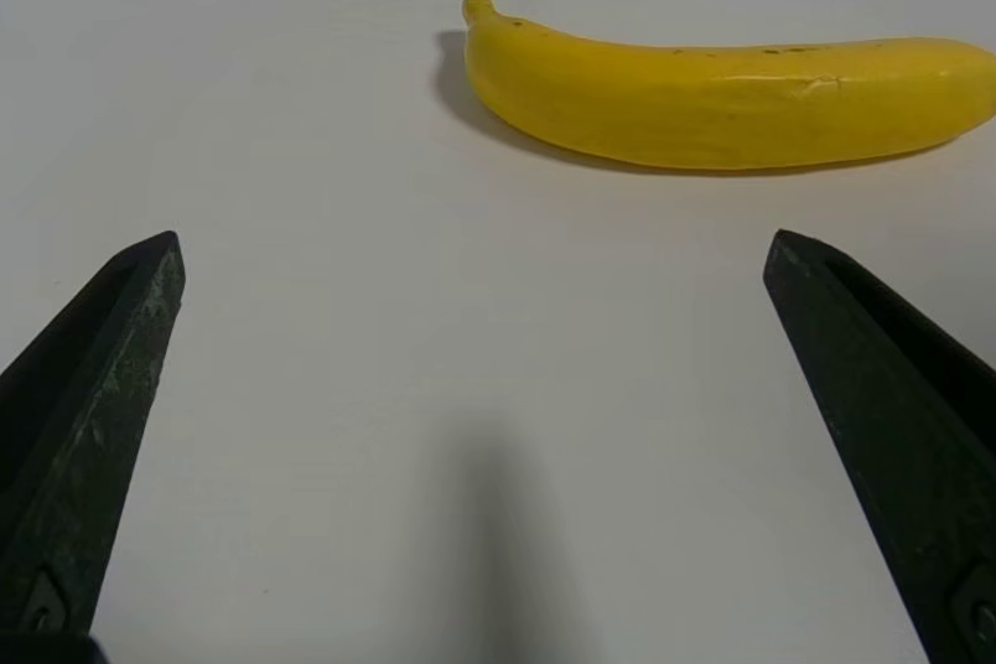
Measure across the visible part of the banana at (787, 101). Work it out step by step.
Actual size: about 17.2 cm
Endpoints: (465, 67), (983, 122)
Size in the image = sqrt((983 - 465)^2 + (122 - 67)^2) = 521 px
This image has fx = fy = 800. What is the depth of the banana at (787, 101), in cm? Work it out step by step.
Depth = focal length * actual size / size in the image = 800 * 17.2 / 521 = 26.4 cm
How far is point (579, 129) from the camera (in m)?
0.26
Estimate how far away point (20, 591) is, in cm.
7.0
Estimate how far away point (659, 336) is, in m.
0.22
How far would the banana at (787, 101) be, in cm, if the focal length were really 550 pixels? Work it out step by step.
Depth = focal length * actual size / size in the image = 550 * 17.2 / 521 = 18.2 cm
